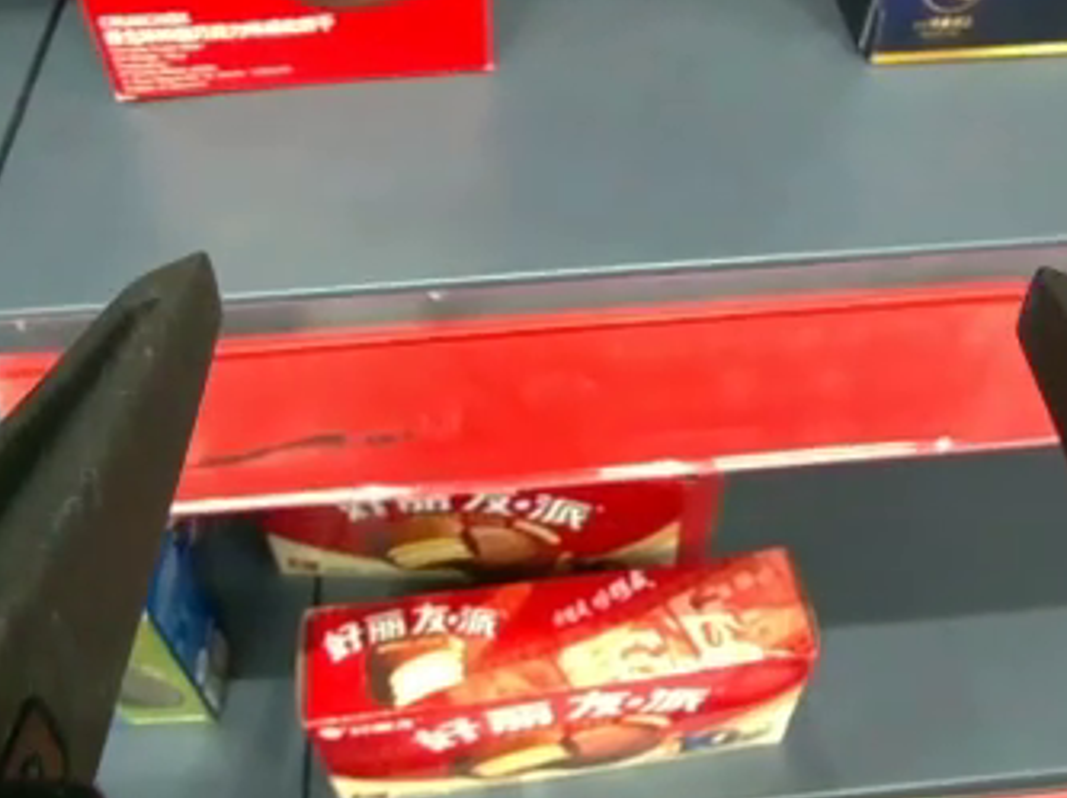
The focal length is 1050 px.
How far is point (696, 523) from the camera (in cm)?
53.4
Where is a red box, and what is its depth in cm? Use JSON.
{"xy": [610, 668], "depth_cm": 48.4}
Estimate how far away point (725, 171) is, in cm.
25.5
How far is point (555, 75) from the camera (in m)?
0.280
